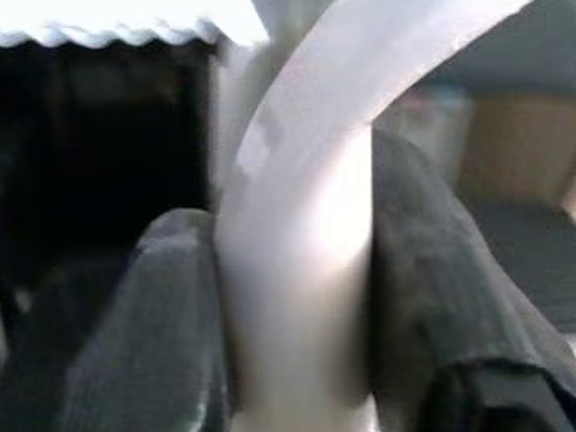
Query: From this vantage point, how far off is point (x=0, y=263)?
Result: Seen from the camera, point (x=0, y=263) lies at a depth of 95.0 centimetres.
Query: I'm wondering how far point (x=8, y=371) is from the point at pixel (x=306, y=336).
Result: Measured point to point, the point at pixel (x=306, y=336) and point (x=8, y=371) are 89.4 centimetres apart.
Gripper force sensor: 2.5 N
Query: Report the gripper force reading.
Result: 2.5 N
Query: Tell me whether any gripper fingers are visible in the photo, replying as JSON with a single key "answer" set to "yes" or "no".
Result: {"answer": "yes"}
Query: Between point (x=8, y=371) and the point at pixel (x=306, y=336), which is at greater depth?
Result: For point (x=8, y=371) versus the point at pixel (x=306, y=336), the deeper object is point (x=8, y=371).
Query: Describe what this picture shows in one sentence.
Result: A blurry close-up shows a smooth, curved, whitish object between two dark gripper fingers, with a black area and a wavy white edge behind it on the left and a brownish shape on the right.
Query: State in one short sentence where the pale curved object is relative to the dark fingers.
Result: The pale curved object is between the two dark fingers.
